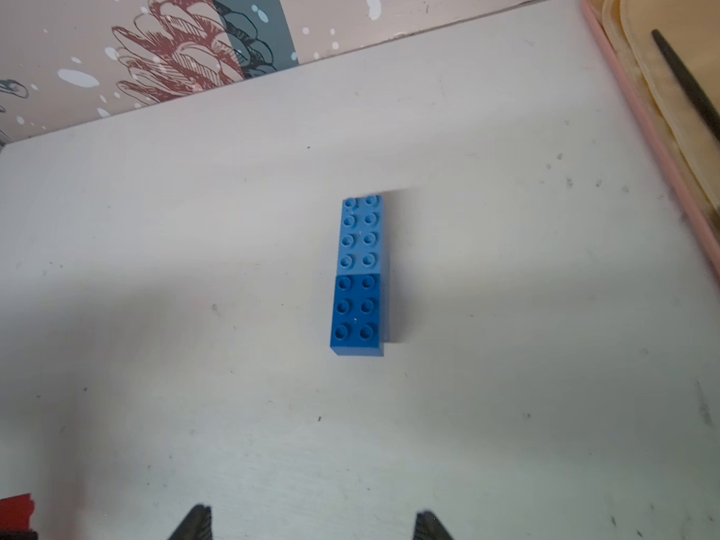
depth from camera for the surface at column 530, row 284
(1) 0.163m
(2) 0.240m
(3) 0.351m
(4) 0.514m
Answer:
2
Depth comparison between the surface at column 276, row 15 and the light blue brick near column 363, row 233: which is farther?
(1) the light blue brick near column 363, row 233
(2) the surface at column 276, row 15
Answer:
2
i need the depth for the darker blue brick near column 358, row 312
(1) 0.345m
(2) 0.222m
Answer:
2
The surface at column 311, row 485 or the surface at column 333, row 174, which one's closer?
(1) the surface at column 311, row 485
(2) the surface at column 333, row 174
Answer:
1
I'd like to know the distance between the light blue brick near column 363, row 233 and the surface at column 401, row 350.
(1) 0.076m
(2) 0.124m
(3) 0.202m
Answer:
1
